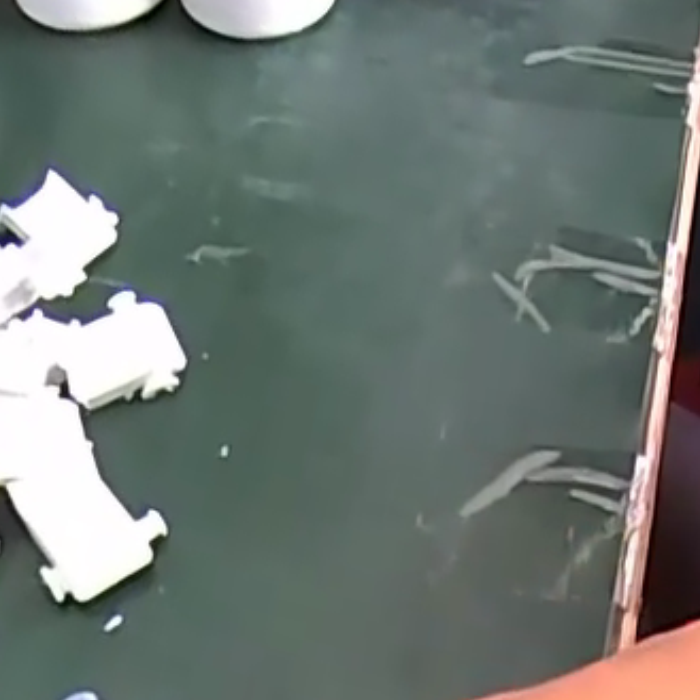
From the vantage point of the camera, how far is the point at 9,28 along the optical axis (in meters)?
0.432

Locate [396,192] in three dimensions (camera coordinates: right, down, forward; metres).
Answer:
(0.015, -0.049, 0.378)

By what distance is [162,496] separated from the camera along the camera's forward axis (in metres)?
0.302

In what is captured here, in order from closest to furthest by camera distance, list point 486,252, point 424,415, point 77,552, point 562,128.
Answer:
point 77,552
point 424,415
point 486,252
point 562,128

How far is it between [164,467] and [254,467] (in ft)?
0.074

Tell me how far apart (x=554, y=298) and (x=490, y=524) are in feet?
0.262

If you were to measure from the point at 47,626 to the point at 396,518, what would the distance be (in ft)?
0.280

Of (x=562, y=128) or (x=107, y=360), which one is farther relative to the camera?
(x=562, y=128)

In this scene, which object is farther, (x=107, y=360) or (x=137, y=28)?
(x=137, y=28)

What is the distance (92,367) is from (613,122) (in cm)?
19.4

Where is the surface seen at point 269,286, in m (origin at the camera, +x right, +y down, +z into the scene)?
(-0.023, -0.019, 0.353)

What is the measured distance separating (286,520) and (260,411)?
3.7 centimetres

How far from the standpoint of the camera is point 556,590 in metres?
0.284

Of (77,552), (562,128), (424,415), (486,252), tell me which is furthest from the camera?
(562,128)

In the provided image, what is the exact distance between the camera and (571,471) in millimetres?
309

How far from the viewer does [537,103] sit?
0.414 meters

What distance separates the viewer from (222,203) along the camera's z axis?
0.371m

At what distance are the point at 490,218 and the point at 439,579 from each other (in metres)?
0.128

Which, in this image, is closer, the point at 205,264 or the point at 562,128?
the point at 205,264

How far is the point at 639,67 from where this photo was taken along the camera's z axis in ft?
1.387

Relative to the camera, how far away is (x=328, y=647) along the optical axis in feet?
0.920

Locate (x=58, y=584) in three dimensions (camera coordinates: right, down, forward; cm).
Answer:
(-6.7, 5.4, 28.5)

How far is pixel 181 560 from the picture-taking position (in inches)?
11.47
